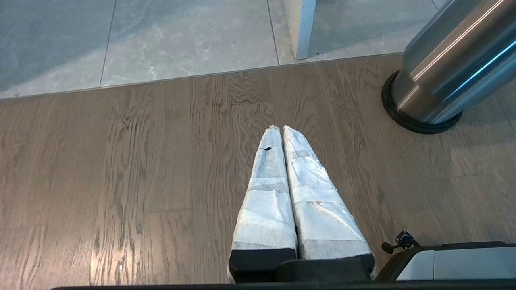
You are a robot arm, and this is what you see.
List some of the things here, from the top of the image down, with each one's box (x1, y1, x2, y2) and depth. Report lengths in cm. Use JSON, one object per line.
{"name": "stainless steel trash can", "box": [382, 0, 516, 134], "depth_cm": 51.7}
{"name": "white and black device", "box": [376, 230, 516, 281], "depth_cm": 40.0}

